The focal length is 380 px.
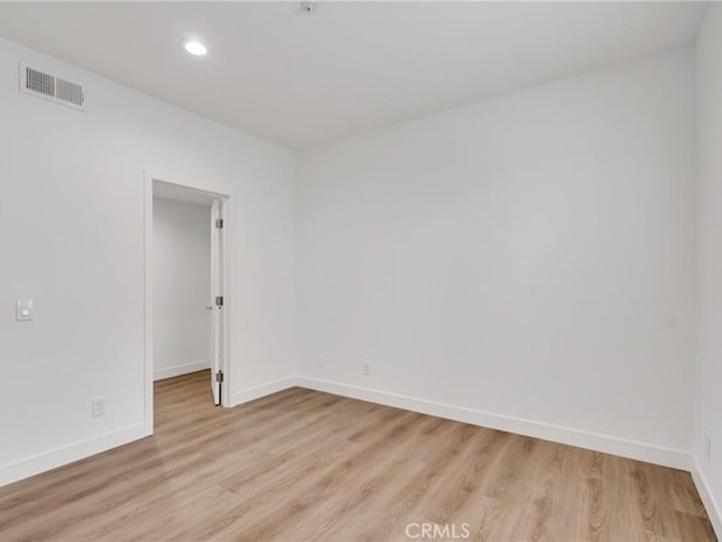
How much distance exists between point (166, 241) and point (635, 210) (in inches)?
208

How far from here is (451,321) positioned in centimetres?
347

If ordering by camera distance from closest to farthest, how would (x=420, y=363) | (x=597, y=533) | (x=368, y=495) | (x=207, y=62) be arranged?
(x=597, y=533)
(x=368, y=495)
(x=207, y=62)
(x=420, y=363)

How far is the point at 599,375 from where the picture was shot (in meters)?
2.79

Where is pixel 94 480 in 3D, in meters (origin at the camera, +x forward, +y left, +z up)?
(2.48, 1.69, -1.33)

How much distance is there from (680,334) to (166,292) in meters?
5.53

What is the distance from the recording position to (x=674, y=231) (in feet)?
8.30

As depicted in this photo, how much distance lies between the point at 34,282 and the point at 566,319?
3754 millimetres

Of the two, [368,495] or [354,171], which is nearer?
[368,495]

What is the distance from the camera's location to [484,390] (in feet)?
10.8

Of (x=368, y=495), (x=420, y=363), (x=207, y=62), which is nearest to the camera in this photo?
(x=368, y=495)

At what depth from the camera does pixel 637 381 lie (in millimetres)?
2650

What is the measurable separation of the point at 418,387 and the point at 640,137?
2.68m

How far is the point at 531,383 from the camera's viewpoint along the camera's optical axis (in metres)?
3.08

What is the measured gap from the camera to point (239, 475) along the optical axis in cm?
252

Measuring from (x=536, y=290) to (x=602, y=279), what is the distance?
1.51 feet

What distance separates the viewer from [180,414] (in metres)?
3.67

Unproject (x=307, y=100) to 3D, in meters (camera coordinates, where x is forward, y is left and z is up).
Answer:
(3.31, 0.45, 1.46)

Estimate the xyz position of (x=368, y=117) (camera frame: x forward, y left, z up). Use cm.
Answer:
(368, -8, 147)

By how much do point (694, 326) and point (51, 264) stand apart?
429 cm

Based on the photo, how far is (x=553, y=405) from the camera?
117 inches

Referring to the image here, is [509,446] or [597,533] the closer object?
[597,533]

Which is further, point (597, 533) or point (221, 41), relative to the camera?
point (221, 41)
